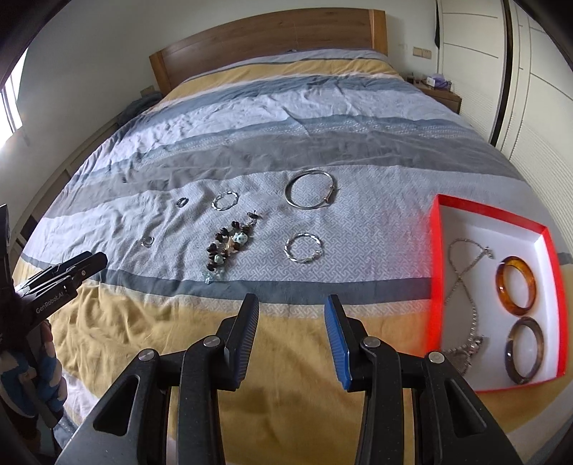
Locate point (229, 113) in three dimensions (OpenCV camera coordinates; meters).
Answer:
(-0.201, -0.418, 0.602)

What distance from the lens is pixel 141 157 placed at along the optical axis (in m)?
0.520

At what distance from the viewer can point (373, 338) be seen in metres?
0.079

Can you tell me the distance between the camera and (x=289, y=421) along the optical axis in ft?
0.438

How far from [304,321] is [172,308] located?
14.6 centimetres

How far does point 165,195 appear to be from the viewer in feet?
1.136

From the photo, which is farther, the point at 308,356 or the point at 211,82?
the point at 211,82

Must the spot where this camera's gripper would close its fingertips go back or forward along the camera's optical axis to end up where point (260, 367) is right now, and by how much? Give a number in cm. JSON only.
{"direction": "forward", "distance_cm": 3.5}

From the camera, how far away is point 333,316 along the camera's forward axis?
0.325 ft

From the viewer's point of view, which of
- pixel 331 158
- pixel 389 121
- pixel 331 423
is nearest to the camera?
pixel 331 423

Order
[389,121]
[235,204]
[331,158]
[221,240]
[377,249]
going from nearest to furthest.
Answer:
1. [377,249]
2. [221,240]
3. [235,204]
4. [331,158]
5. [389,121]

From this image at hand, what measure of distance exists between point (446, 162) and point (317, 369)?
37.4 centimetres

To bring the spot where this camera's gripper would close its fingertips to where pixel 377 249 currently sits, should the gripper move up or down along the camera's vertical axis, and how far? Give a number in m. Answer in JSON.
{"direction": "up", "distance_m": 0.030}

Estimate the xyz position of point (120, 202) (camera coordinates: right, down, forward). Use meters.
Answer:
(-0.375, -0.090, 0.369)

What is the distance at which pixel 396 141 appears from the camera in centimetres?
34.8

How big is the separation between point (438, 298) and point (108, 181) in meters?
0.790

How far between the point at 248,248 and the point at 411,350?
0.649ft

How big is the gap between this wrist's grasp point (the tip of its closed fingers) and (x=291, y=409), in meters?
0.097

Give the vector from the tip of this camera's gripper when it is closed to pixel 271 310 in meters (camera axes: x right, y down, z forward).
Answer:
(-0.020, 0.026, 0.069)

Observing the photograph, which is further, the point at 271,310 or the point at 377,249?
the point at 377,249

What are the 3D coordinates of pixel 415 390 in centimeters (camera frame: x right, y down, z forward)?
(4.7, 5.6, 6.0)

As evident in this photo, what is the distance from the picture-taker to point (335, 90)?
642 millimetres

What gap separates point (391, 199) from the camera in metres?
0.256

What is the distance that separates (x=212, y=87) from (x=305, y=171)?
3.775 feet

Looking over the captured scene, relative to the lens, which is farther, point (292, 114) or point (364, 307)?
point (292, 114)

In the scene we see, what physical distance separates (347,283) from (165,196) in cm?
33.5

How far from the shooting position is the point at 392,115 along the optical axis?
1.505 ft
